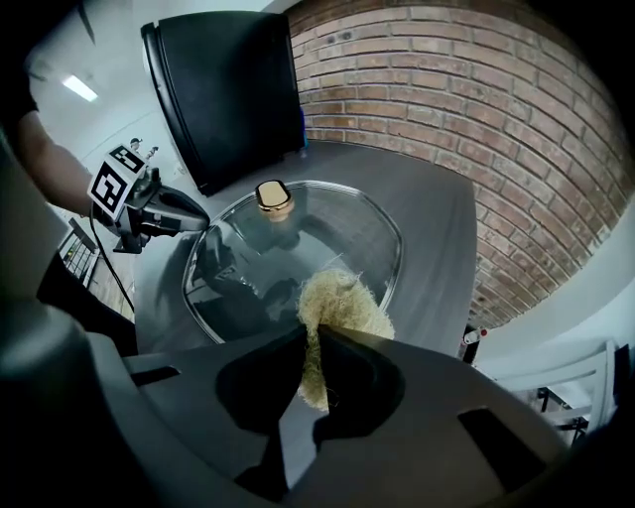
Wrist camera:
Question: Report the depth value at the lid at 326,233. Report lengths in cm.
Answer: 20.3 centimeters

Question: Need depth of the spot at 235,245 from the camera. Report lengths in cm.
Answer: 20.5 centimeters

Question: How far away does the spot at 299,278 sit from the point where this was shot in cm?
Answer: 16.2 centimeters

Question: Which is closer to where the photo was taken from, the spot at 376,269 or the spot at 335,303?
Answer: The spot at 335,303

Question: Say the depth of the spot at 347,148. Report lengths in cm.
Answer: 50.2 centimeters

